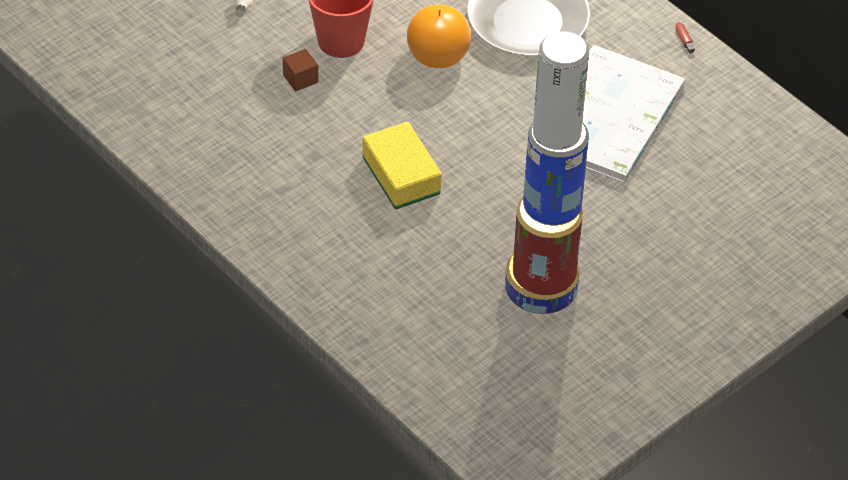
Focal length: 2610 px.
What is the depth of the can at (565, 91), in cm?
282.3
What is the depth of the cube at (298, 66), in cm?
319.0
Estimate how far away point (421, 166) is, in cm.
309.0
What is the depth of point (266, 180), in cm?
312.1
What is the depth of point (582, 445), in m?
2.878
